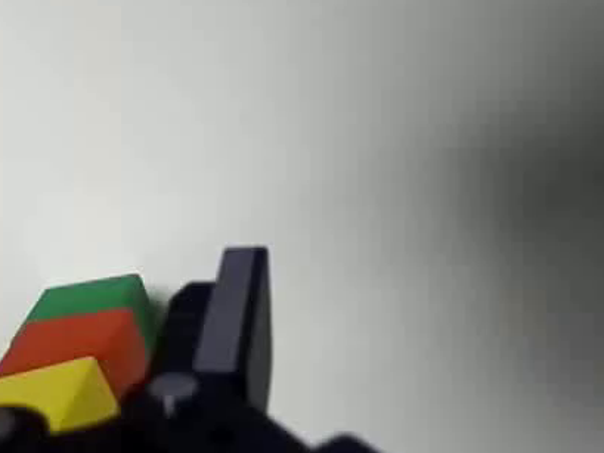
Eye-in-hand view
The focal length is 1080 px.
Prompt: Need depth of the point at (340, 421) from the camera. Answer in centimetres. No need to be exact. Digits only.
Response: 53

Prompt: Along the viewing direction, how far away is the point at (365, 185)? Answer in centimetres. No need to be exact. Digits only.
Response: 47

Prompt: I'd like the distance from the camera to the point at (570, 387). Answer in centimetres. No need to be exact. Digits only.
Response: 51

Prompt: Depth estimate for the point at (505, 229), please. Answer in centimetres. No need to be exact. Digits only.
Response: 47

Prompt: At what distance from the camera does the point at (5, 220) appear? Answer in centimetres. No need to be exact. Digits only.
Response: 50

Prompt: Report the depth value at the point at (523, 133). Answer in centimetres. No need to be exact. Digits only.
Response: 45

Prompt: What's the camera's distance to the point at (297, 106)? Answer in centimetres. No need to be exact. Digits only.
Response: 46

